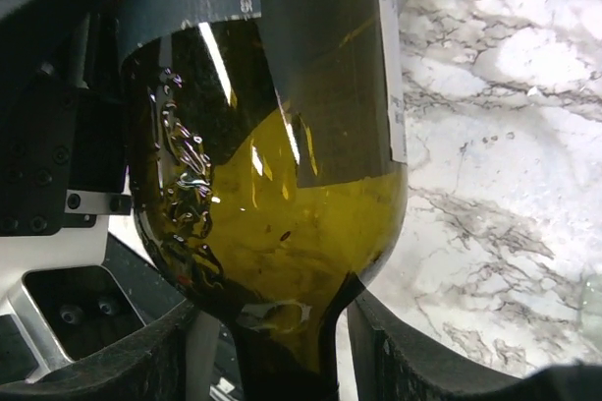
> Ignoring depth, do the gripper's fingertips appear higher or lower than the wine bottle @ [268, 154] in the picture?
lower
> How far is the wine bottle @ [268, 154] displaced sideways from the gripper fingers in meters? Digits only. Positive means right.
-0.002
